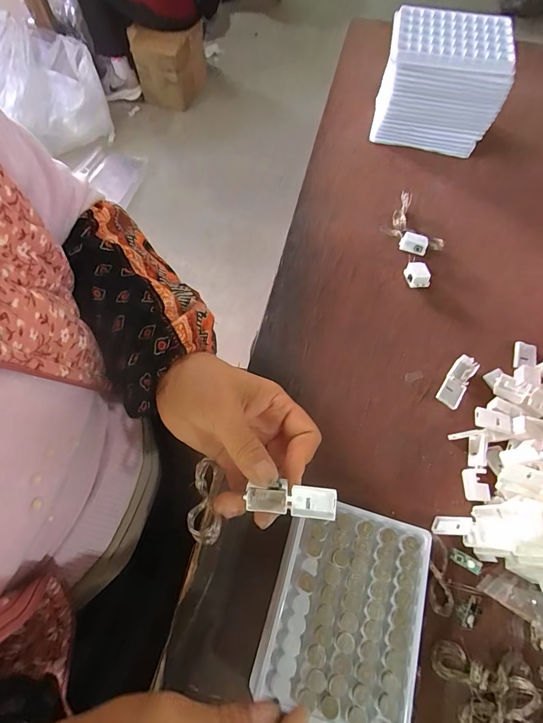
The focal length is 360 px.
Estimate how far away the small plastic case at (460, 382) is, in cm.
34.0
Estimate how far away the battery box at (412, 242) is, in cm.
39.2
